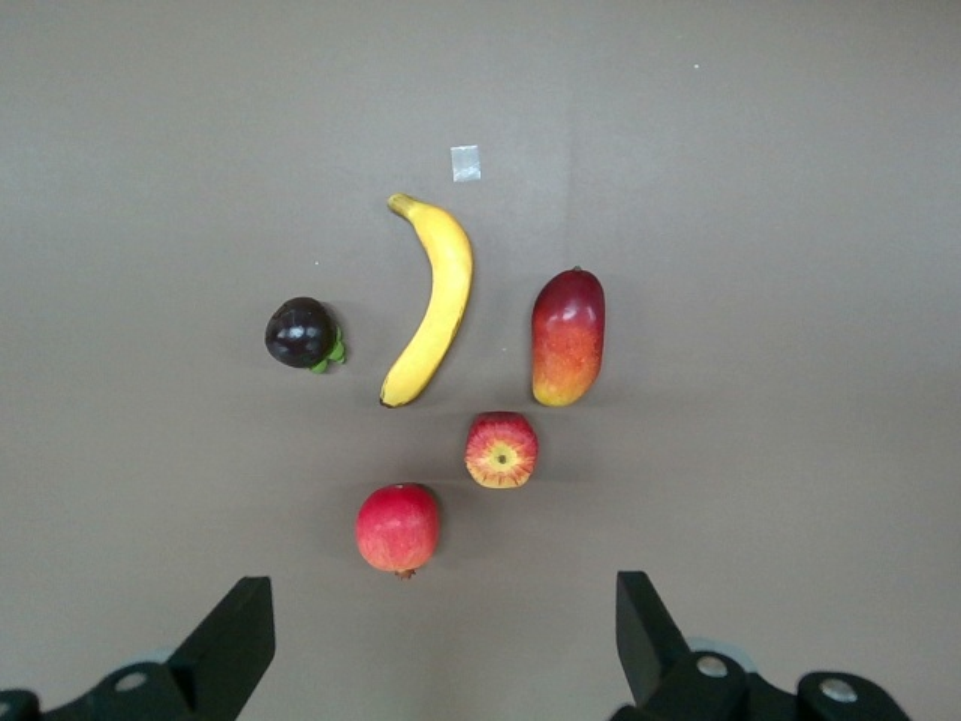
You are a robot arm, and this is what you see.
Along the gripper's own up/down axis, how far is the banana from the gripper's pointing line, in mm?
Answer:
90 mm up
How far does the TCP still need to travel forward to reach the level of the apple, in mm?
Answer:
approximately 332 mm
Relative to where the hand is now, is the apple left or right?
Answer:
right
